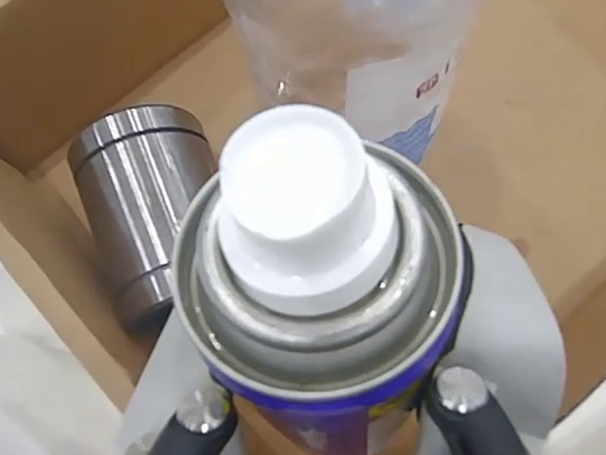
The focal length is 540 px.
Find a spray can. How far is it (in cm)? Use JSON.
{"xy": [315, 300], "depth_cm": 6.9}
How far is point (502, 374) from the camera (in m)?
0.095
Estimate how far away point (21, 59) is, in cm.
19.2
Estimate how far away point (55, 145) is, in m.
0.230
